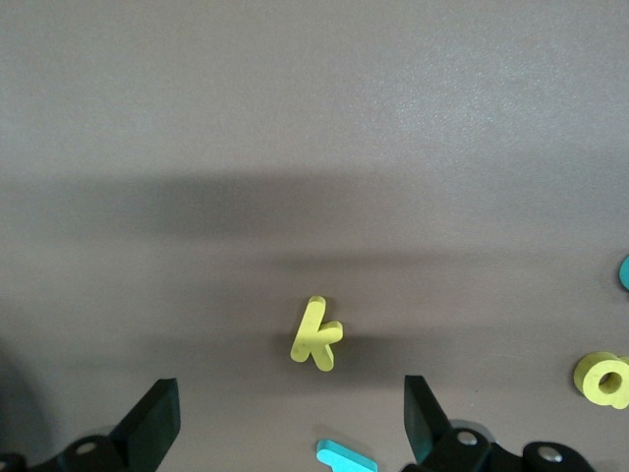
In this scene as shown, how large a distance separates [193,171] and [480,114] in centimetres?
14.3

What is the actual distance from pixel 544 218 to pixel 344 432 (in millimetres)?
162

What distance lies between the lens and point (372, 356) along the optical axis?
8.33 inches

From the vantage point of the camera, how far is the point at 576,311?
0.201 meters

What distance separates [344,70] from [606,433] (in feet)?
0.810

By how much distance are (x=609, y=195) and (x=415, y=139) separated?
0.331 feet

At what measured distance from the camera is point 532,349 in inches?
8.14

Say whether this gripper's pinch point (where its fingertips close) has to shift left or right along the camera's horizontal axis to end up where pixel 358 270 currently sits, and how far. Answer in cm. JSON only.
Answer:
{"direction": "right", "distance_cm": 3.2}

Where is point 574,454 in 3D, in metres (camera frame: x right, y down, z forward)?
(0.064, 0.054, 0.095)

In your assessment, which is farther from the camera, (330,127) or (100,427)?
(100,427)

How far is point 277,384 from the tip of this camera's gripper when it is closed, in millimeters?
59

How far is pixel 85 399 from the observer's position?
0.225 metres

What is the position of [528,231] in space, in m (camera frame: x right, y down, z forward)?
(0.107, -0.004, 0.192)

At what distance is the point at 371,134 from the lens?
0.606 ft

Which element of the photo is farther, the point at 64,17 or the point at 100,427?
the point at 100,427

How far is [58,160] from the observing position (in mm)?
194

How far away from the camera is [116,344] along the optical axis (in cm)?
21.6

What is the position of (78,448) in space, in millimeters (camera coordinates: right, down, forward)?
(-65, 56, 102)

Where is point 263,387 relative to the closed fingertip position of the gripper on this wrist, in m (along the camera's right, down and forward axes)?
(-0.021, 0.023, 0.055)

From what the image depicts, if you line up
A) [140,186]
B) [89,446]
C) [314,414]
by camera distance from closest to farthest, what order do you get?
[89,446] → [140,186] → [314,414]

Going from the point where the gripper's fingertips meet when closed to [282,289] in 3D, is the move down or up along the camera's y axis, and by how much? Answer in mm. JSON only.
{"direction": "up", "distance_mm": 36}

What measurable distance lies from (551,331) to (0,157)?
304 millimetres

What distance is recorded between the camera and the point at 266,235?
0.198 m

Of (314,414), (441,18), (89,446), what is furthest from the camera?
(314,414)

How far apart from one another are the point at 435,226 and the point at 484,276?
38 mm

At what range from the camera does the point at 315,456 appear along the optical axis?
0.228 m

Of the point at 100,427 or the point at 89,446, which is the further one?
the point at 100,427
